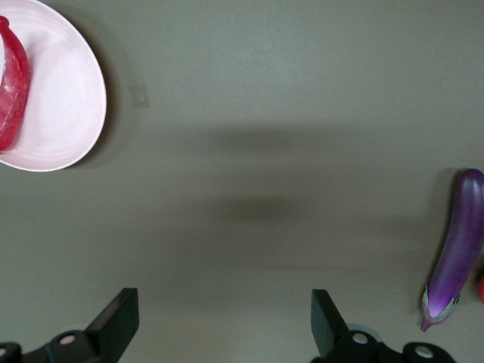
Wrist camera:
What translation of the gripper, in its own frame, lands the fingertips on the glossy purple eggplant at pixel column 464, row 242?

Right by 29.4 cm, down by 3.0 cm, forward by 20.9 cm

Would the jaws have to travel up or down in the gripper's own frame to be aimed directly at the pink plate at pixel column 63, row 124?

Up

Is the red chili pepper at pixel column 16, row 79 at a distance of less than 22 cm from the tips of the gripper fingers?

No

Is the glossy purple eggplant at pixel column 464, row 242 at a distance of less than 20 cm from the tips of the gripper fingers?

No

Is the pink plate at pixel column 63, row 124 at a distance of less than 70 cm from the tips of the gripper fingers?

Yes

